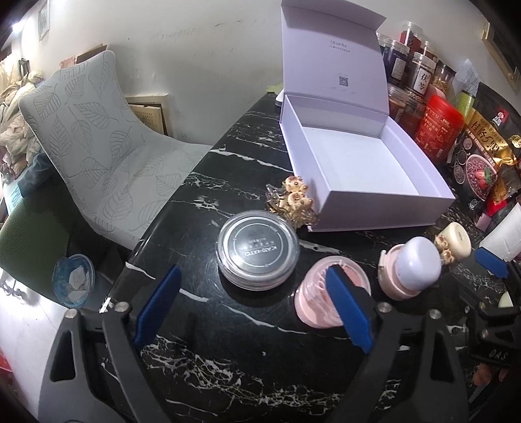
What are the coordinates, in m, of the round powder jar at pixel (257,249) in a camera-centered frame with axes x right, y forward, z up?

(0.002, 0.148, -0.030)

